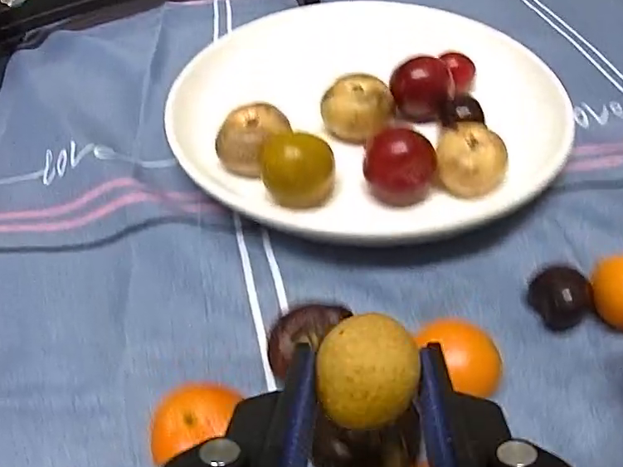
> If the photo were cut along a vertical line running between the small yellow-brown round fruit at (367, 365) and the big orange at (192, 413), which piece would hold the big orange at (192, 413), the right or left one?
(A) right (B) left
B
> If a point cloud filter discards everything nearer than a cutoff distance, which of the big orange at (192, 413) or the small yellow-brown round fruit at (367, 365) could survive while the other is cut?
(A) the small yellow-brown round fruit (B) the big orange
B
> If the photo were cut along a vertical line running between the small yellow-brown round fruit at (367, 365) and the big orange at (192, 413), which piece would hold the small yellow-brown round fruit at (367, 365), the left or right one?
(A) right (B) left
A
